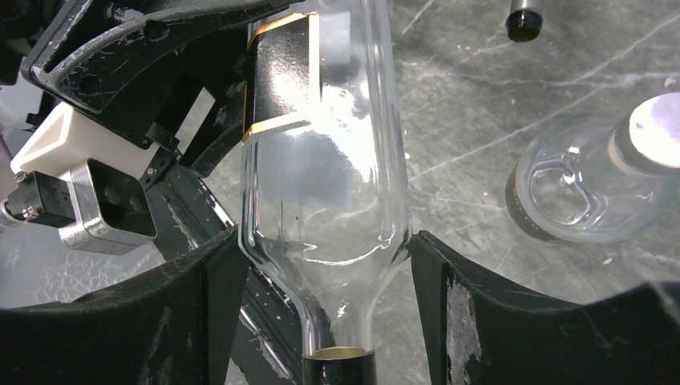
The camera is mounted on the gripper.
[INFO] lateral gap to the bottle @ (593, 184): 16 centimetres to the right.
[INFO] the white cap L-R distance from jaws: 14 centimetres to the right.
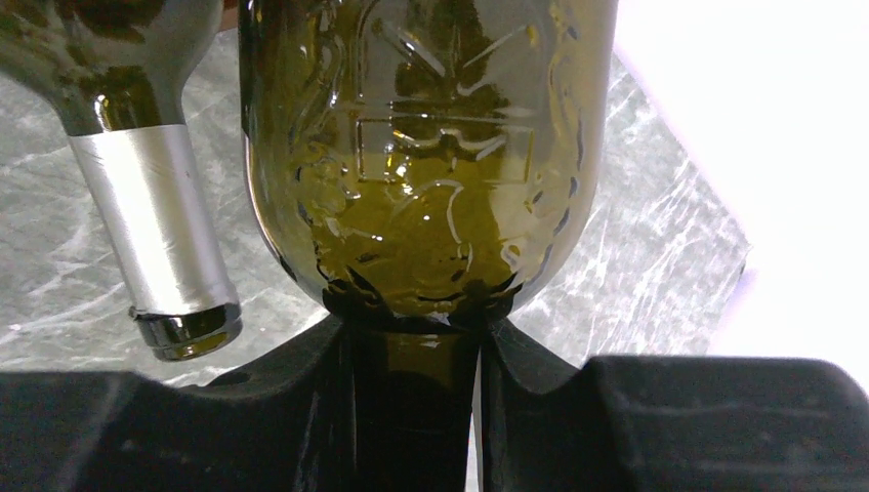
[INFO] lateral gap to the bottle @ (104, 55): 8 centimetres to the left.
